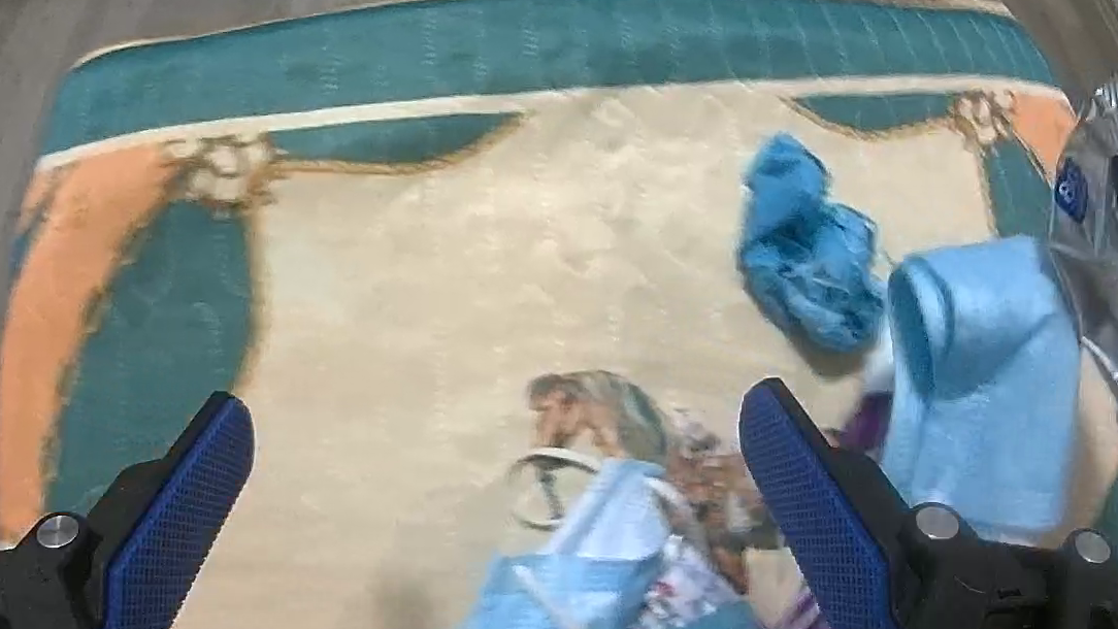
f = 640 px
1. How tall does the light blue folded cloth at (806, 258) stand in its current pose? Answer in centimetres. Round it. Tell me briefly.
I'd say 3 centimetres.
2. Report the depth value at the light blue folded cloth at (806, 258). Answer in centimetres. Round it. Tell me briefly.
The depth is 19 centimetres.
